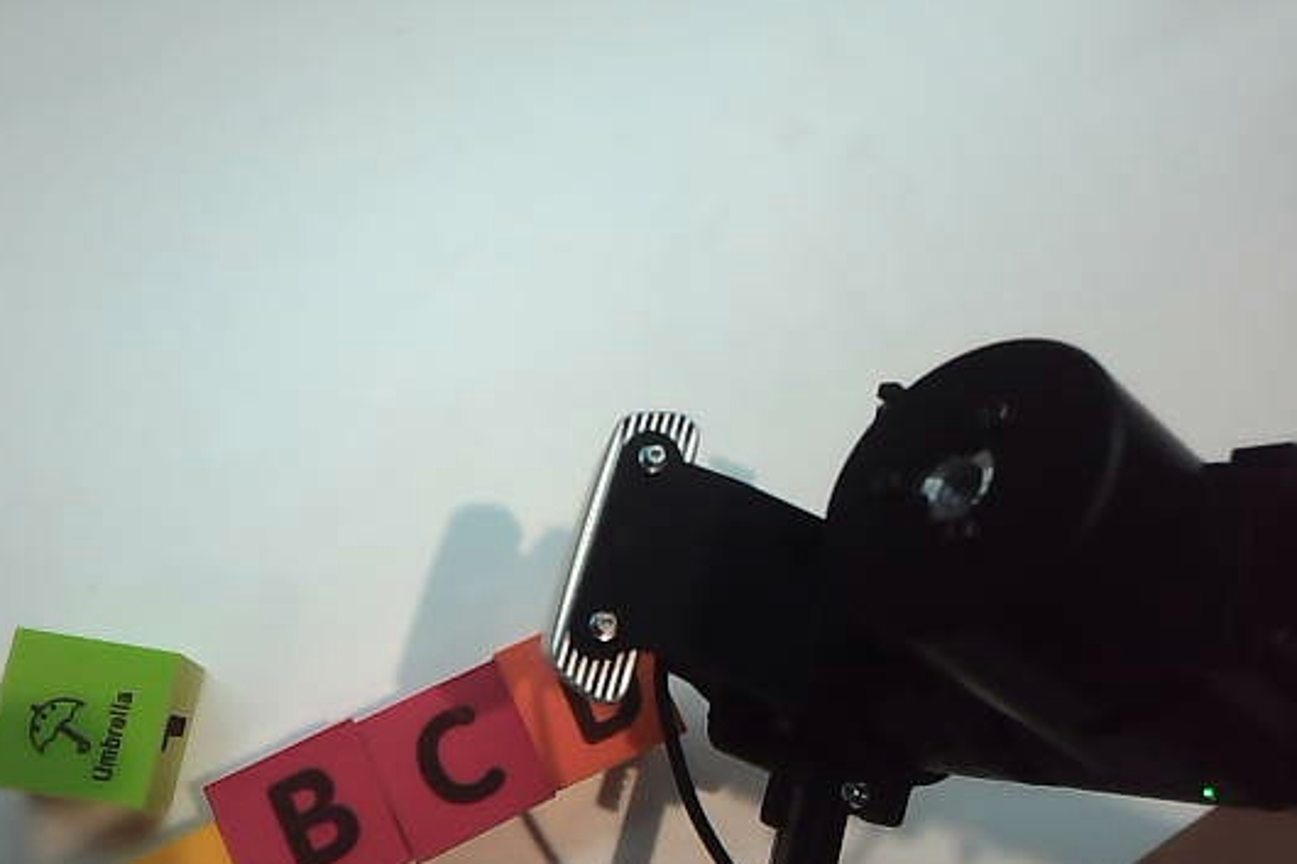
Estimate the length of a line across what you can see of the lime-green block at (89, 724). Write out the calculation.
Physical size ≈ 4.9 cm
Opposite edges: (76, 798), (105, 642)
Apparent size = √((105 - 76)² + (798 - 642)²) = 159 px
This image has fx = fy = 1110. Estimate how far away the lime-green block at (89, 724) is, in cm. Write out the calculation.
Depth = focal length × physical size / apparent size = 1110 × 4.9 / 159 = 34.2 cm
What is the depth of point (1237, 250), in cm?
51.9
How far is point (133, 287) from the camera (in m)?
0.442
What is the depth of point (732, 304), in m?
0.477
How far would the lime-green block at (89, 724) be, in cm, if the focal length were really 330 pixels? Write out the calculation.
Depth = focal length × physical size / apparent size = 330 × 4.9 / 159 = 10.2 cm
